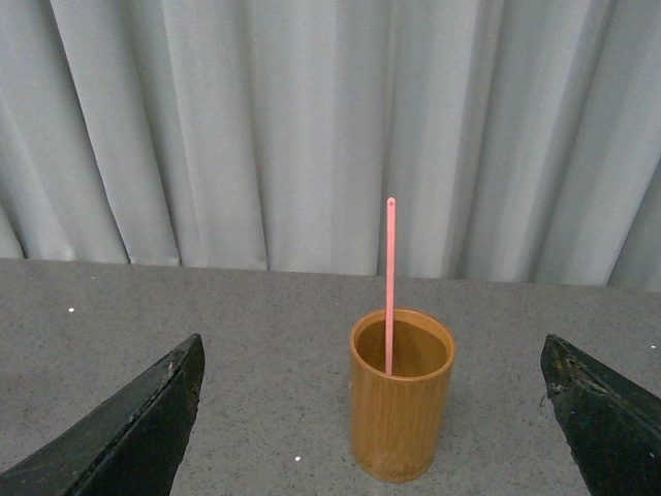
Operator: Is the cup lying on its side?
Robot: No, the cup is standing upright.
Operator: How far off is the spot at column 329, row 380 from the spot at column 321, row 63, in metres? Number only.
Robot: 0.374
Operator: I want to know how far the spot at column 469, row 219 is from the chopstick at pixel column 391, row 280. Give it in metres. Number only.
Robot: 0.332
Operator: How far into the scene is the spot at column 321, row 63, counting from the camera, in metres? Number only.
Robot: 0.497
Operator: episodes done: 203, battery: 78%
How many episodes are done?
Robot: 203 episodes are done.
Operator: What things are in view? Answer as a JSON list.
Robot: ["brown cup", "pink stick", "grey curtain", "grey surface", "black gripper fingers"]
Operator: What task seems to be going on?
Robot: The gripper seems to be putting a pink stick into a brown cup or taking it out.
